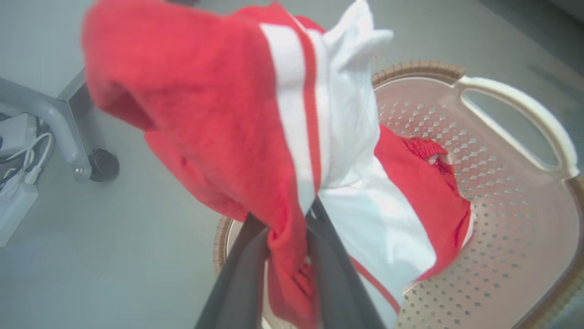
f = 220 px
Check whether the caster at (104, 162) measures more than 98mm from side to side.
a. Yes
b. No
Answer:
b. No
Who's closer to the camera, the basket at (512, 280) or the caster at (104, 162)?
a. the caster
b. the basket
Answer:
b. the basket
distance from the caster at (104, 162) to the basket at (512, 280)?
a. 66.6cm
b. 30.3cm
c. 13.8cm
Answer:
a. 66.6cm
